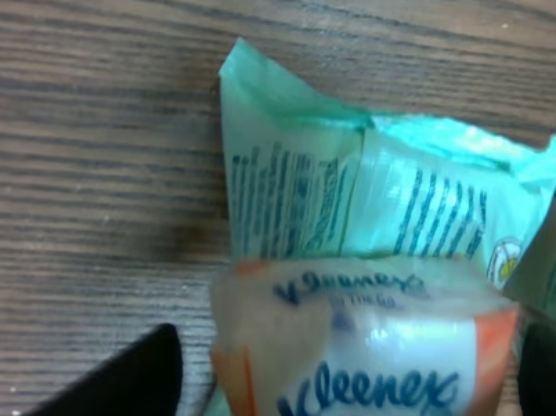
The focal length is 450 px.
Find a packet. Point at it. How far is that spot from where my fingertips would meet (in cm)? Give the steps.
Where the fingertips would meet: at (337, 349), depth ~ 9.5 cm
Packet: at (361, 183), depth ~ 8.9 cm
Ahead = object depth - fingertip depth = 8.9 - 9.5 = -0.6 cm
Right of the fingertips ~ 0.5 cm
Down from the fingertips ~ -3.5 cm
Total distance = sqrt(ahead**2 + right**2 + down**2) = sqrt((-0.6)**2 + 0.5**2 + (-3.5)**2) = 3.6 cm
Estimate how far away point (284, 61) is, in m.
0.112
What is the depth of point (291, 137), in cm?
9.1
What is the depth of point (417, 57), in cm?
11.8
